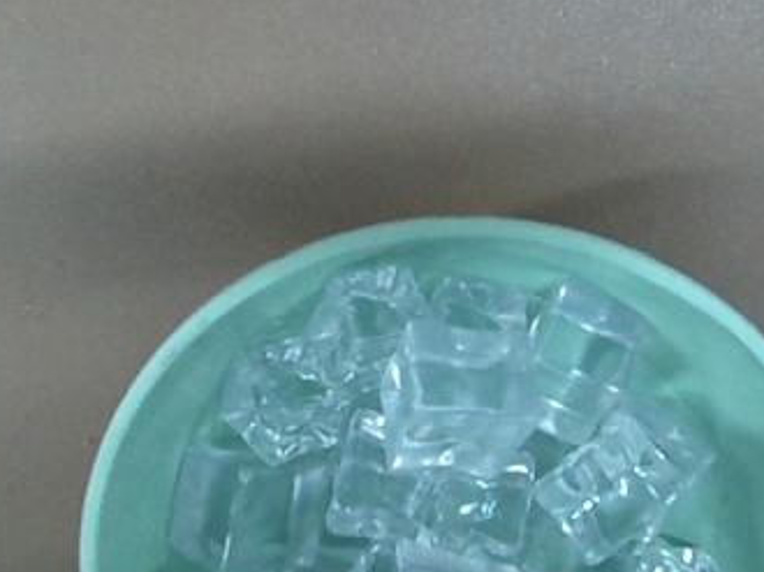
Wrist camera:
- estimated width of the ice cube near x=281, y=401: 2.1 cm
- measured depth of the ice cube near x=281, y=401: 17.3 cm
